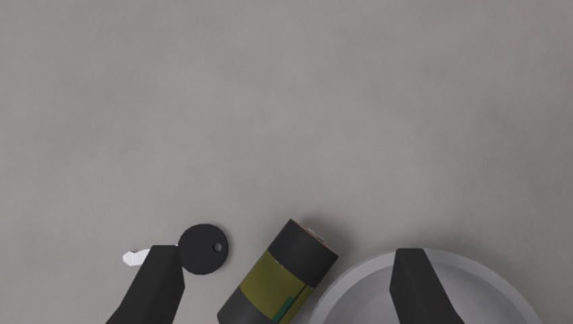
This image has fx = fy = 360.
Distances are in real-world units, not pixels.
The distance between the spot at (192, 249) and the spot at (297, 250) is 0.053 m.
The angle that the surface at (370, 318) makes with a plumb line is 90°.
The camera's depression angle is 81°.
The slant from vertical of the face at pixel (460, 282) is 32°.
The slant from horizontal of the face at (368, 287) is 41°.
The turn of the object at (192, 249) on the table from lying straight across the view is 16°.
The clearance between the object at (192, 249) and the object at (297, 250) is 0.013 m.
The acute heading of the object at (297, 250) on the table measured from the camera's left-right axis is 52°.
